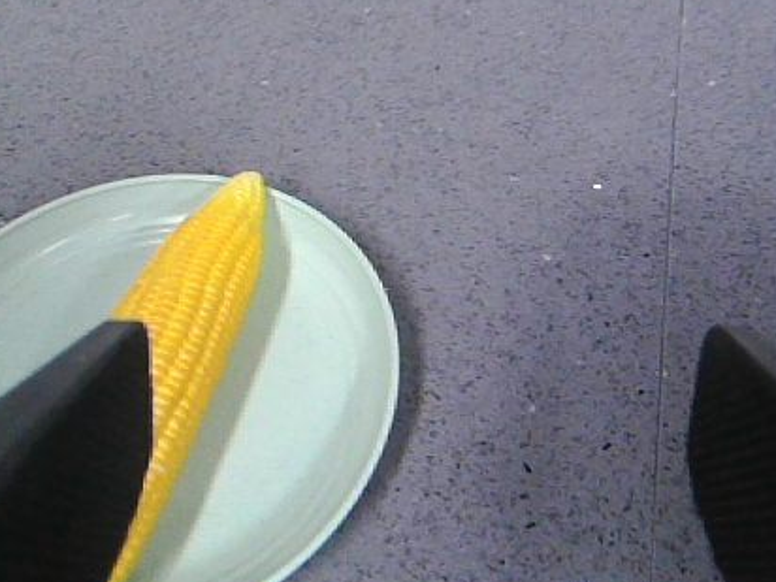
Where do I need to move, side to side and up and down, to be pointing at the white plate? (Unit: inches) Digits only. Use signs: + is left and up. [+1.9, -6.1]
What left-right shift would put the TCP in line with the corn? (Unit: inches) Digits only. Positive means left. +3.4
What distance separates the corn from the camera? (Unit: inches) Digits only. 13.8
